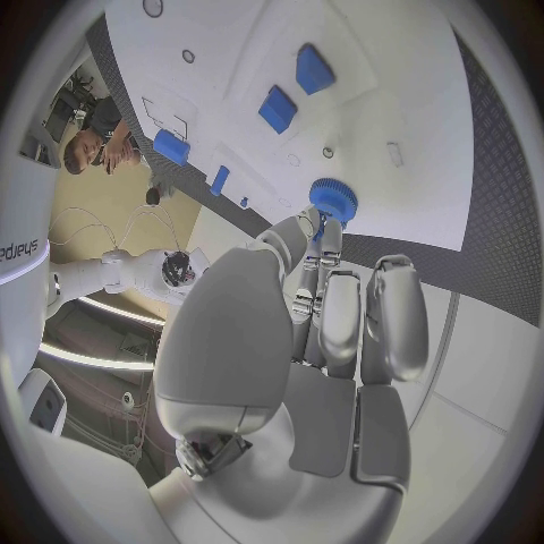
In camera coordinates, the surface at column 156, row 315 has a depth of 96.5 inches.
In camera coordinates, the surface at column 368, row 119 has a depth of 2.8 inches.
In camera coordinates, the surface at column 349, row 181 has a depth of 5.6 inches.
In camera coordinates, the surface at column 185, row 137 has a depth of 6.0 inches.
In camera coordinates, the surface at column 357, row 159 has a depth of 4.3 inches.
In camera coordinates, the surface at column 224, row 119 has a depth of 5.1 inches.
